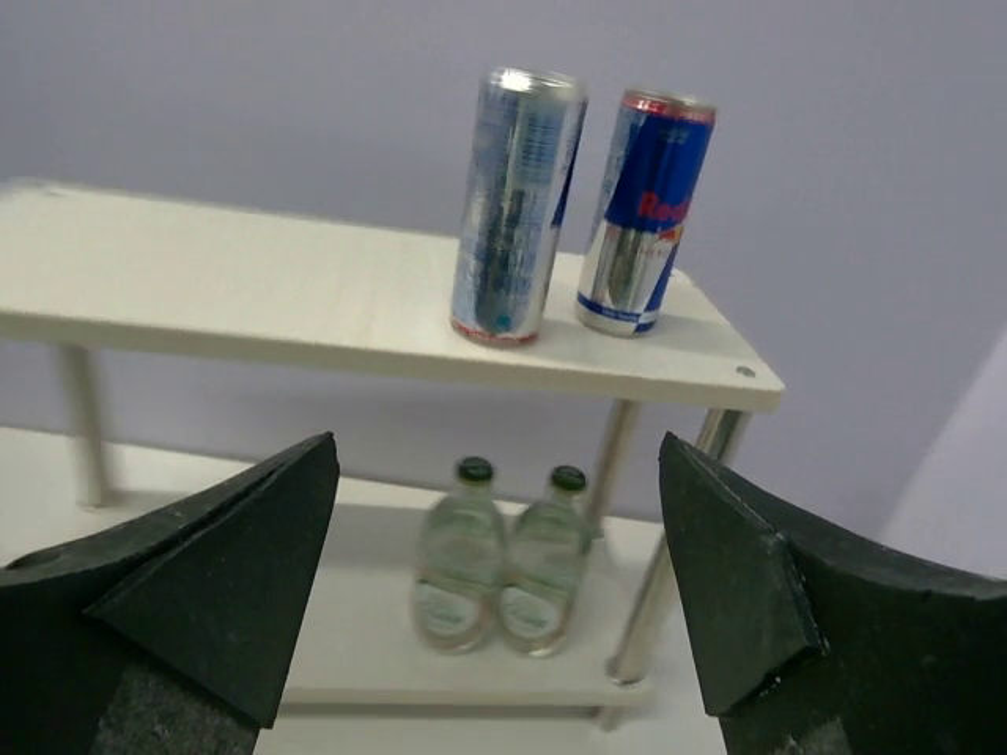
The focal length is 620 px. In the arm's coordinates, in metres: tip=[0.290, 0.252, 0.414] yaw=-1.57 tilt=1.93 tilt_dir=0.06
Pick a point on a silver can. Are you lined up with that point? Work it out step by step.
Silver can: pixel (512, 205)
Where the gripper would land if it went straight down: (467, 631)
Offset right in the image ≈ -0.001 m
Offset up in the image ≈ 0.185 m
Image right, in the arm's axes = (cos(yaw), sin(yaw)) = (cos(-1.57), sin(-1.57)) = (0.001, -1.000)
Image up, in the arm's axes = (-sin(yaw), cos(yaw)) = (1.000, 0.001)
Move = offset right * image right + offset up * image up = -0.001 * (0.001, -1.000) + 0.185 * (1.000, 0.001) = (0.185, 0.001) m
Target = tip + move = (0.290, 0.252) + (0.185, 0.001) = (0.475, 0.253) m
Distance to move = sqrt(0.185^2 + 0.001^2) = 0.185 m
Lined up (within 0.02 m)? 0.185 >= 0.02, so no
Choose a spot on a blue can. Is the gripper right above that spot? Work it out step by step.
Blue can: pixel (649, 213)
Where the gripper would land if it went straight down: (467, 631)
Offset right in the image ≈ 0.076 m
Offset up in the image ≈ 0.226 m
Image right, in the arm's axes = (cos(yaw), sin(yaw)) = (cos(-1.57), sin(-1.57)) = (0.001, -1.000)
Image up, in the arm's axes = (-sin(yaw), cos(yaw)) = (1.000, 0.001)
Move = offset right * image right + offset up * image up = 0.076 * (0.001, -1.000) + 0.226 * (1.000, 0.001) = (0.226, -0.076) m
Target = tip + move = (0.290, 0.252) + (0.226, -0.076) = (0.516, 0.176) m
Distance to move = sqrt(0.226^2 + (-0.076)^2) = 0.238 m
Lined up (within 0.02 m)? 0.238 >= 0.02, so no
